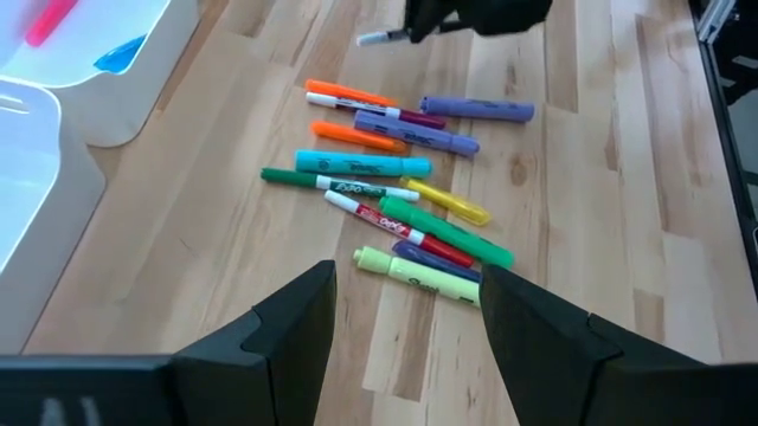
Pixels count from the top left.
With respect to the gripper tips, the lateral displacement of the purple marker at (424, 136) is one inch right.
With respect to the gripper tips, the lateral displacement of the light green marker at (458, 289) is two inches right.
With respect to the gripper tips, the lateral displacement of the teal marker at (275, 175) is four inches left.
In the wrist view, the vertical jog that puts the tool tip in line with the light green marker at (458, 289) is four inches down.
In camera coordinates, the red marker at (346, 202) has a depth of thirteen inches.
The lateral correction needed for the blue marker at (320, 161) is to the left.
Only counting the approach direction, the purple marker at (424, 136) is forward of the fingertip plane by eleven inches.
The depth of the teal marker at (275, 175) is thirteen inches.
